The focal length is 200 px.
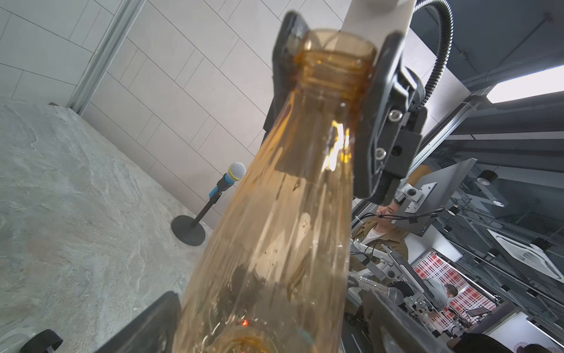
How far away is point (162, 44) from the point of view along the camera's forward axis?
62.6 centimetres

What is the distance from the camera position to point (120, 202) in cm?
51.0

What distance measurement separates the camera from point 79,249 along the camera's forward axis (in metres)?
0.365

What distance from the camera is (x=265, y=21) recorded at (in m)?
0.617

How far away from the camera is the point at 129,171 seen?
2.037ft

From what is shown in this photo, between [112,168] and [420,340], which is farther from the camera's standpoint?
[112,168]

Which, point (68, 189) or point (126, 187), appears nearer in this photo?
point (68, 189)

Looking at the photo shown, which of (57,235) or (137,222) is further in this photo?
(137,222)

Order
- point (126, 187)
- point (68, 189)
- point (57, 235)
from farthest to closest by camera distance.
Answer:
point (126, 187), point (68, 189), point (57, 235)

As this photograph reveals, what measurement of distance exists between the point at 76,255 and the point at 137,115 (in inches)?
18.78

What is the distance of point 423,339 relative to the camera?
0.061 meters

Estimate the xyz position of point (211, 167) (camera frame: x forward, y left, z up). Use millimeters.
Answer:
(711, 226, 58)

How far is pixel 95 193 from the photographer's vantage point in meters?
0.476

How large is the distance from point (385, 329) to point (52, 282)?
1.507ft

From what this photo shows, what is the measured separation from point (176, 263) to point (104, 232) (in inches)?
6.63

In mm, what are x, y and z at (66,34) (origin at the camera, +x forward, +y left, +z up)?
(529, 554, 379)

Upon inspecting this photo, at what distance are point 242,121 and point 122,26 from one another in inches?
17.37

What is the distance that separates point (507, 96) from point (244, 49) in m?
0.738

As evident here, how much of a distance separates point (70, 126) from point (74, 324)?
0.555 meters

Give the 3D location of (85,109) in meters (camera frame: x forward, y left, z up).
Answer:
(0.664, 0.633, 0.238)

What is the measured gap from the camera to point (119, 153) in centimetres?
65.3

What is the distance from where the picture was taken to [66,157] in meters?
0.492

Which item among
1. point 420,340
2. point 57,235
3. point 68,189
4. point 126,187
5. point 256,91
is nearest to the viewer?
point 420,340
